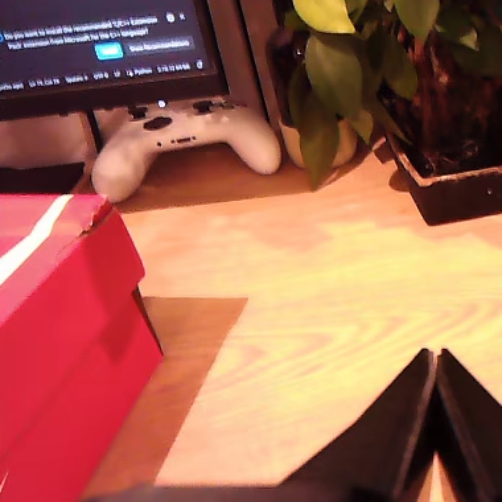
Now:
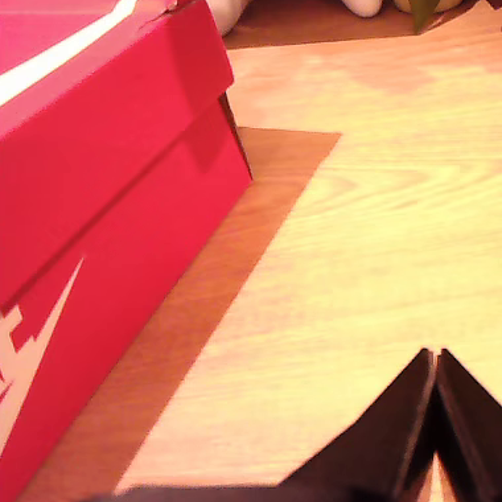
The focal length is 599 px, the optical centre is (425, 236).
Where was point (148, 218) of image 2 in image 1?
[66, 423]
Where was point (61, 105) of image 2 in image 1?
out of view
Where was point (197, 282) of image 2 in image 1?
[113, 471]
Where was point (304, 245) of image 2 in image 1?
[217, 420]
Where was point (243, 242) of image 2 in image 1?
[157, 423]
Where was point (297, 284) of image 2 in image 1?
[212, 464]
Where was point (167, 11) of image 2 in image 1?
[83, 232]
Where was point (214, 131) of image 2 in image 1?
[127, 324]
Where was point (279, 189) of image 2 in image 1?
[190, 362]
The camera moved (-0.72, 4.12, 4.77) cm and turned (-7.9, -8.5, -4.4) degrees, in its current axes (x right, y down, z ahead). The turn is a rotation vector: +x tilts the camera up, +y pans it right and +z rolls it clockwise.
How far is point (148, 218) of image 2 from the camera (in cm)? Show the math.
Same point in image 1: (66, 423)
Lens distortion: small
With the camera's turn undone = (66, 423) rotated by (7.9, 8.5, 4.4) degrees = (177, 304)
Shift in y = 304 - 218 = 86 px
Pixels from centre = 304 - 236 = 68 px
Depth = (focal length · move down - pixels from centre · move ahead) / shift = (599 · 4.12 - 68 · 4.77) / 86 = (2467.88 - 324.36) / 86 = 2143.52 / 86 = 24.9 cm
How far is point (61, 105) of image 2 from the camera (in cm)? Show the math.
Same point in image 1: out of view, so can't triangulate
Depth by eye ≈ 20.4 cm
